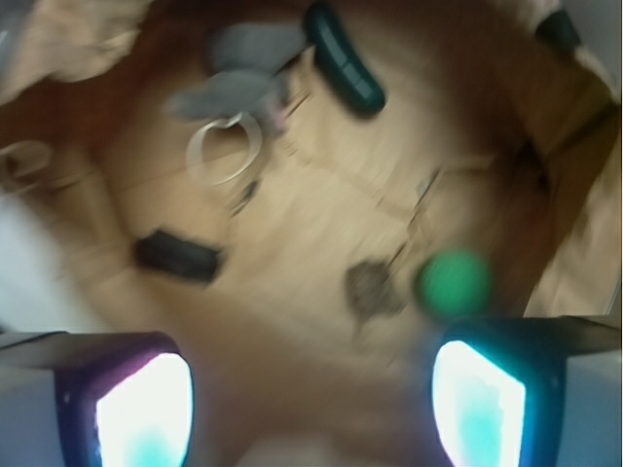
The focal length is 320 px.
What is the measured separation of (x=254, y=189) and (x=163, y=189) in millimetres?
59

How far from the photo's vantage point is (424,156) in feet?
0.690

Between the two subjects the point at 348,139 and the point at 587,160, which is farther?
the point at 348,139

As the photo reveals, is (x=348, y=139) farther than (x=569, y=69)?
Yes

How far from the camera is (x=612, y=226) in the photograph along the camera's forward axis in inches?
4.37

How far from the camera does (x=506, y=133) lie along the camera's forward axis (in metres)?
0.207

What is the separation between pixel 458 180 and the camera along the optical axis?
21.0 centimetres

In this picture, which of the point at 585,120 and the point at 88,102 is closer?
the point at 585,120

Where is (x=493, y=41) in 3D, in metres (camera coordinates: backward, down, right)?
(-0.162, -0.106, 0.106)

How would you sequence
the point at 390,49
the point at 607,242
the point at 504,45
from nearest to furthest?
the point at 607,242
the point at 504,45
the point at 390,49

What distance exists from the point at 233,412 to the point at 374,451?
0.327 ft

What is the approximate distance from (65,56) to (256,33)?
94 mm

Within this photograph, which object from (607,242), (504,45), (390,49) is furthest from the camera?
(390,49)

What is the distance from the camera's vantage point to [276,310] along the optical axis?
0.698ft

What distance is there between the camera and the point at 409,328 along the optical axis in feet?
0.708

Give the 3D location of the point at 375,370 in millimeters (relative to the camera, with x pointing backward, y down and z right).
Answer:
(-215, 89, 54)

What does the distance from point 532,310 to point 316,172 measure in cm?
13.9

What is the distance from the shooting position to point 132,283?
201 mm

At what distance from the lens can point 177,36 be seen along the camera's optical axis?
0.193 m

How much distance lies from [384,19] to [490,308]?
19.3 centimetres

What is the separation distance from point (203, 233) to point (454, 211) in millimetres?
166

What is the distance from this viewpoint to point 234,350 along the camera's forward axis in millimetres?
211

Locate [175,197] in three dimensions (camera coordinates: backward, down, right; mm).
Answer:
(-205, -26, -77)
